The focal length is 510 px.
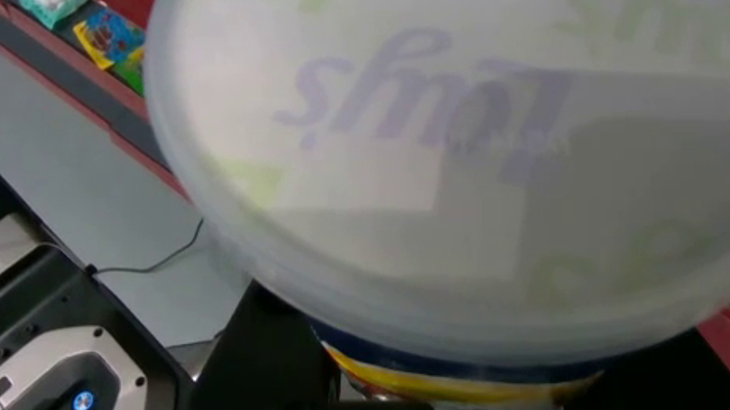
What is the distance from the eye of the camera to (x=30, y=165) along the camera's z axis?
1.513m

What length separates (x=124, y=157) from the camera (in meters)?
1.454

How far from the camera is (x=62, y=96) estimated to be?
146.8cm

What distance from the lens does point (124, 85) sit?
895 millimetres

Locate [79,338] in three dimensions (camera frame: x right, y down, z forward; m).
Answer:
(-0.231, 0.108, 0.437)

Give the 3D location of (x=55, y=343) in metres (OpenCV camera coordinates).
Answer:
(-0.250, 0.112, 0.438)

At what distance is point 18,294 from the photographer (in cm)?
45.2

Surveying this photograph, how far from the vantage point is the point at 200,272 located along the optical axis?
129.0 centimetres

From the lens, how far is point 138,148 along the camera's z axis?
1.342m

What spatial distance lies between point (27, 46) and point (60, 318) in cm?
139.6

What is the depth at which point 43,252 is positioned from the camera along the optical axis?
46.3cm

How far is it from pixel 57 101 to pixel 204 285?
2.596ft

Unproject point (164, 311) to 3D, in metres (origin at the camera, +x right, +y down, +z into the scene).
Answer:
(-0.479, 0.255, 1.278)

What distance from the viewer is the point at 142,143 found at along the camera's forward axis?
1344mm
